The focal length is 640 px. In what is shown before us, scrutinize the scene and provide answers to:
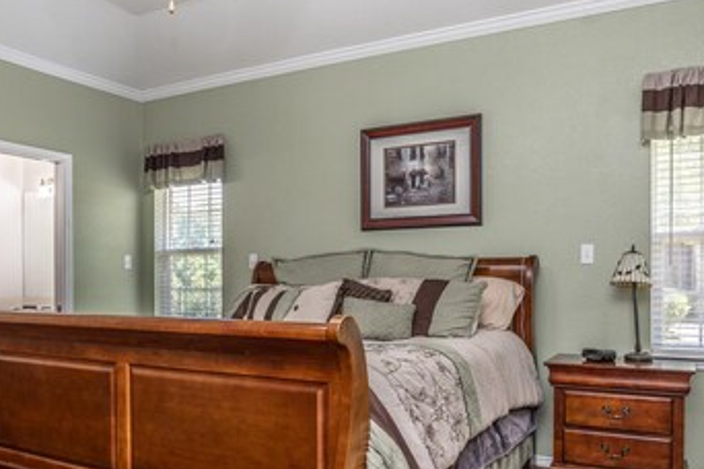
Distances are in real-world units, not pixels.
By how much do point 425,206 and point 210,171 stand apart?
1762mm

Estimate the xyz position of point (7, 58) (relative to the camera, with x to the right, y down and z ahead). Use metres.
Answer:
(-2.35, -1.18, 4.43)

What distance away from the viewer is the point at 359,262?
4.23 meters

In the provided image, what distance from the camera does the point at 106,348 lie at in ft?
7.49

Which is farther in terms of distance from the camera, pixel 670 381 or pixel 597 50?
pixel 597 50

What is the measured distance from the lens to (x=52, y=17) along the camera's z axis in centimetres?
435

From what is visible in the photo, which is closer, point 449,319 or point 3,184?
point 449,319

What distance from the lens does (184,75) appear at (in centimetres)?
518

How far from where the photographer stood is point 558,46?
394 cm

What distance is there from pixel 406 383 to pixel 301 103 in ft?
9.79

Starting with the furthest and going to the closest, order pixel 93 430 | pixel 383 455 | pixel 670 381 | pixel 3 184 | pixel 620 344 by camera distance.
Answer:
1. pixel 3 184
2. pixel 620 344
3. pixel 670 381
4. pixel 93 430
5. pixel 383 455

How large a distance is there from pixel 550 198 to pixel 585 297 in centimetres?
62

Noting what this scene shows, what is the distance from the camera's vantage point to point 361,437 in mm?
1740

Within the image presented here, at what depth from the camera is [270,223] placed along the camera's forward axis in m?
4.84

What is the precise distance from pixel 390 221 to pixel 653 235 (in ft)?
5.21

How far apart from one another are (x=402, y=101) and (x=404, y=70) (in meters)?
0.20

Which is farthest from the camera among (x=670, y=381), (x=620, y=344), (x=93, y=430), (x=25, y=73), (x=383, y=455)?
(x=25, y=73)

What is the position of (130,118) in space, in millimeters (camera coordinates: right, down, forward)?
(-1855, -954, 5431)

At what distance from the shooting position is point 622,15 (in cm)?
379

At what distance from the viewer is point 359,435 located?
173 cm

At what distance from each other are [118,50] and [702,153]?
3.99 metres

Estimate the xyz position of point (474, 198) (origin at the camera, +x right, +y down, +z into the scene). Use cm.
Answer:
(76, -21, 406)

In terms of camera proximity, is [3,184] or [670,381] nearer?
[670,381]
